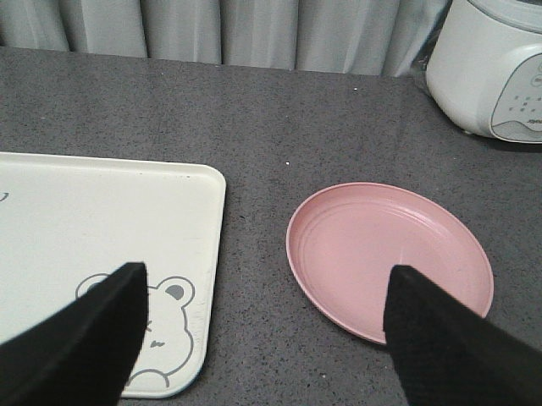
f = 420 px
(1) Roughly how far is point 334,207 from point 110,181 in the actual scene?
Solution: Somewhere around 10.1 inches.
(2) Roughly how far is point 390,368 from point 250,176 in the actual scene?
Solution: Somewhere around 10.5 inches.
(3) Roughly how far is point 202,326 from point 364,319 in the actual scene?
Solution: Somewhere around 5.6 inches.
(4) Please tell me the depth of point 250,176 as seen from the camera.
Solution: Somewhere near 20.4 inches.
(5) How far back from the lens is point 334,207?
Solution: 18.3 inches from the camera.
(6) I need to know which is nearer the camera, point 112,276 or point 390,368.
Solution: point 112,276
